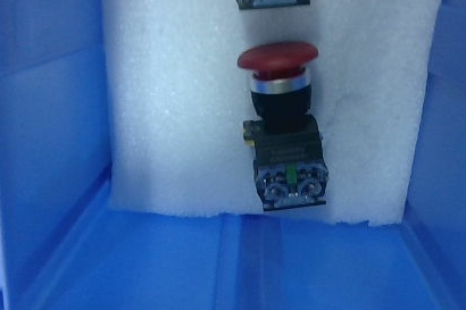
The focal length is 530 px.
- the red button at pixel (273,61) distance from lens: 0.242 m
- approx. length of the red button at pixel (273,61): 0.034 m
